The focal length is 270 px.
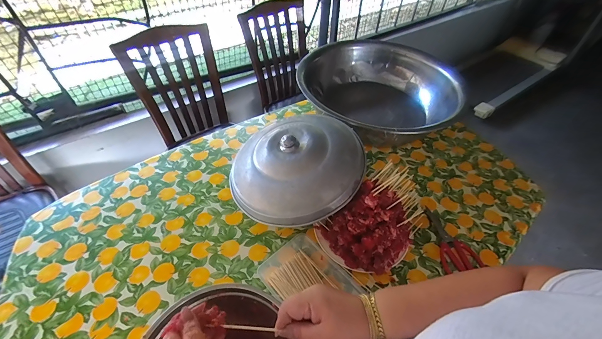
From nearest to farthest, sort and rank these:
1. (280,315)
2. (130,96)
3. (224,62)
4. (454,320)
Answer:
(454,320) → (280,315) → (130,96) → (224,62)

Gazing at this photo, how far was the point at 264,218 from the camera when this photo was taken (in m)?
0.655

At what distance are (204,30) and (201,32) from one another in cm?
2.0

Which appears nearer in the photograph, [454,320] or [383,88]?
[454,320]

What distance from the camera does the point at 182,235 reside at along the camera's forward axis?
727 mm

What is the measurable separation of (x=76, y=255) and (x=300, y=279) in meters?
0.561

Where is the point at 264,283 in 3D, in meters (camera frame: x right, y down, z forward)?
(-0.086, 0.266, 0.638)

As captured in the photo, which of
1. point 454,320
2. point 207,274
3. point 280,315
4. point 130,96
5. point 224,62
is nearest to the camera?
point 454,320

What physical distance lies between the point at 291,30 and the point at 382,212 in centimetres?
132.3

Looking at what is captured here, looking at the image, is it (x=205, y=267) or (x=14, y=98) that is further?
(x=14, y=98)

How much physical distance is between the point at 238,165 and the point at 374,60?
2.594 feet

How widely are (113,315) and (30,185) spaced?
3.161 ft

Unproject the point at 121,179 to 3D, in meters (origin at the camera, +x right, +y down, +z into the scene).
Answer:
(-0.558, 0.032, 0.846)

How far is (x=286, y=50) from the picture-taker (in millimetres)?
1602

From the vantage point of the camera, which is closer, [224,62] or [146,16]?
[146,16]

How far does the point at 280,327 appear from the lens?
1.227 feet

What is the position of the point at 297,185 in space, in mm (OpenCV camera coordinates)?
(-9, 36, 636)

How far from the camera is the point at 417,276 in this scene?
2.243 feet

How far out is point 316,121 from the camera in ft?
2.520

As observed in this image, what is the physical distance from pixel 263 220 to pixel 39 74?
1.248 meters

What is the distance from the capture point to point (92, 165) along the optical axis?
1.363 m

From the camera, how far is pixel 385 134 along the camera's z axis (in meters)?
0.818

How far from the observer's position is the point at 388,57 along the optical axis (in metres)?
1.159
